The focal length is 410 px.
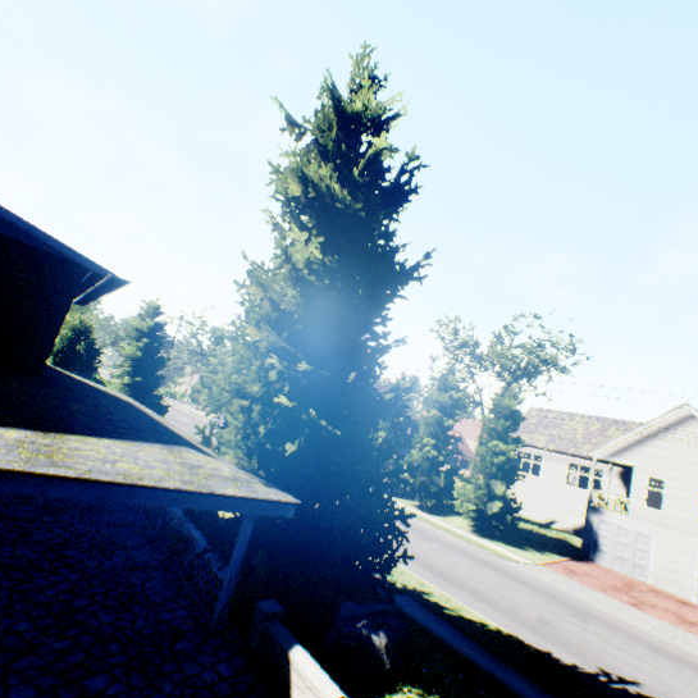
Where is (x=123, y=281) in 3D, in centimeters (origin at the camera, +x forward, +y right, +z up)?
(1091, -590, 181)

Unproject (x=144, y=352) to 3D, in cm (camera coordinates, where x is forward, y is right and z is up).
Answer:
(3097, -1516, -21)

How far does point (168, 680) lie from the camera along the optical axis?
7229mm

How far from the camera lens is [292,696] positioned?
7.21 metres

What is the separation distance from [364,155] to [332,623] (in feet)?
42.0

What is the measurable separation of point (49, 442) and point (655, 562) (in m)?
31.6

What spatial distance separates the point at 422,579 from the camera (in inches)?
616

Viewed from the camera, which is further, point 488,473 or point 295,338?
point 488,473

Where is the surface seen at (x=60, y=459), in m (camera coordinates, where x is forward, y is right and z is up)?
(7.07, -4.80, -1.82)

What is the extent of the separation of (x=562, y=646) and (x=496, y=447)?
17039mm

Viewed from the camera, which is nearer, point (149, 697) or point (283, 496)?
point (149, 697)

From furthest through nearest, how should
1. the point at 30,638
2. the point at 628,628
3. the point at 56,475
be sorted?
the point at 628,628
the point at 30,638
the point at 56,475

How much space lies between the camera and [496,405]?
30206 millimetres

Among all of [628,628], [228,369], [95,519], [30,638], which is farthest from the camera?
[228,369]

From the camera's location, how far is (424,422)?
34767 millimetres

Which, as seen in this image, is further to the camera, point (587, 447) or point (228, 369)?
point (228, 369)

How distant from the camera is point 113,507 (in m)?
14.7

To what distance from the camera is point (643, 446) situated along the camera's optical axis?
2690 cm

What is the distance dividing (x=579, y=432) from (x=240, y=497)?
37.3 metres

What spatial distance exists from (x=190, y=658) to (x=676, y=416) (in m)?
30.2

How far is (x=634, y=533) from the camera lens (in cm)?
2596

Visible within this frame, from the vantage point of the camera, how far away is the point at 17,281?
33.5 feet

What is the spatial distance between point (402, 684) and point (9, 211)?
13652 mm
